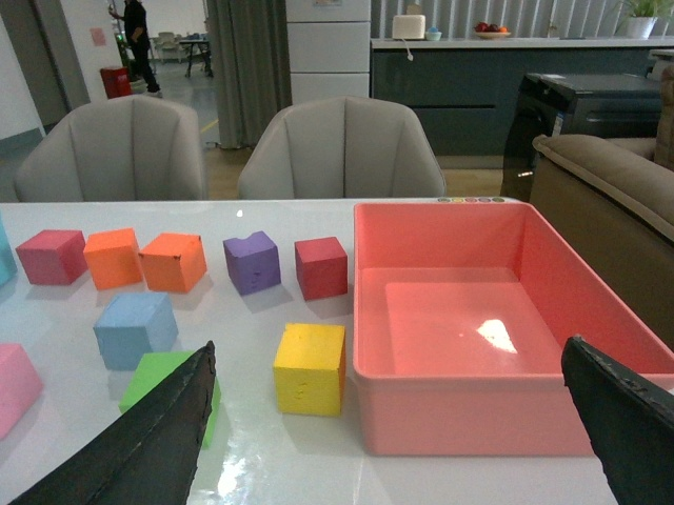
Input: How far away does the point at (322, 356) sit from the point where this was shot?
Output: 0.383 meters
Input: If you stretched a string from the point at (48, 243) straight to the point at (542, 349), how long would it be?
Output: 0.664 meters
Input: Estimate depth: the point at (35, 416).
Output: 0.409 meters
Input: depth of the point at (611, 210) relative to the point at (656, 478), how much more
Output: 1.144 meters
